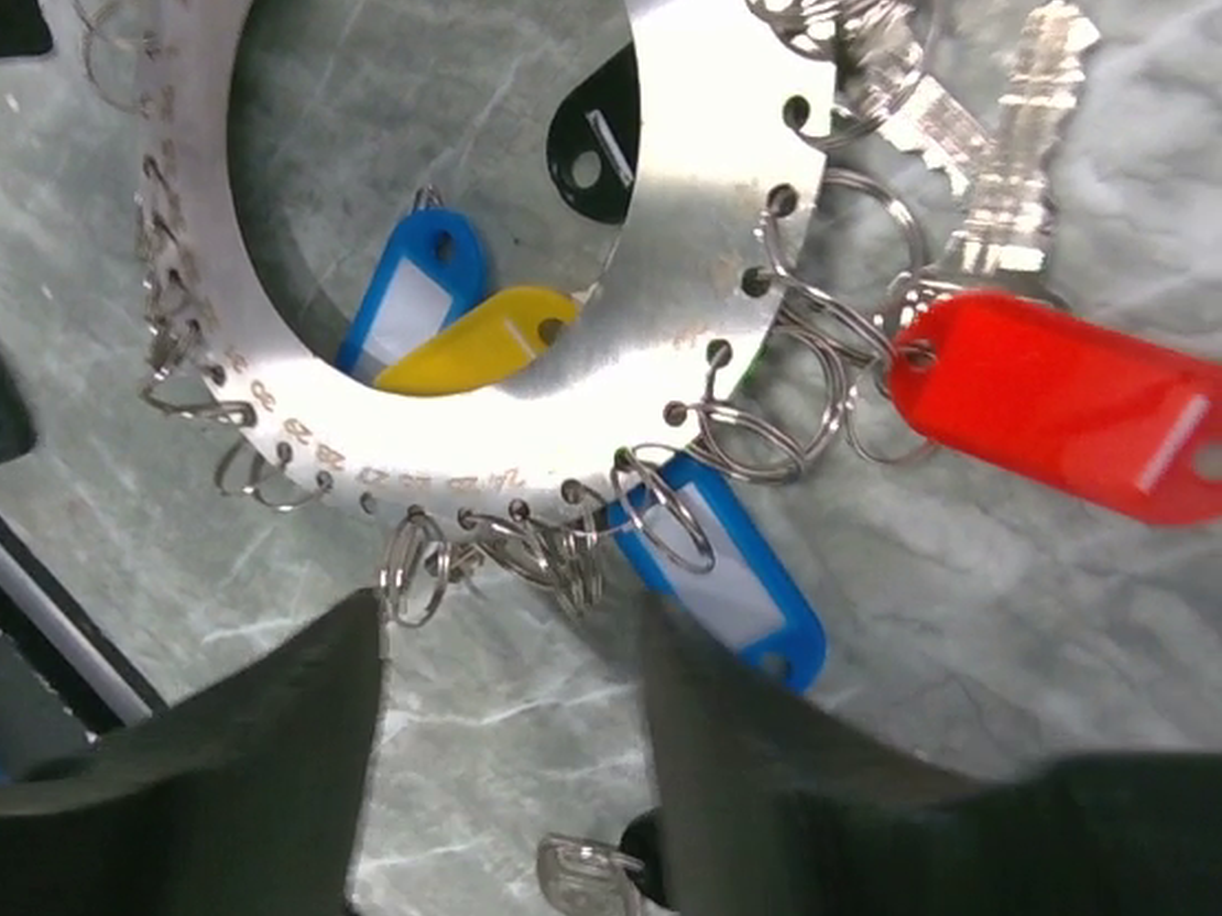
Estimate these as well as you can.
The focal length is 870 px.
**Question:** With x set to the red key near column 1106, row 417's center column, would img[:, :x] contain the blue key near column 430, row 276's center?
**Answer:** yes

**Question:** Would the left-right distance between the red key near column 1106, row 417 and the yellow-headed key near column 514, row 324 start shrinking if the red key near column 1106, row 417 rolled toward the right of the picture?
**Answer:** no

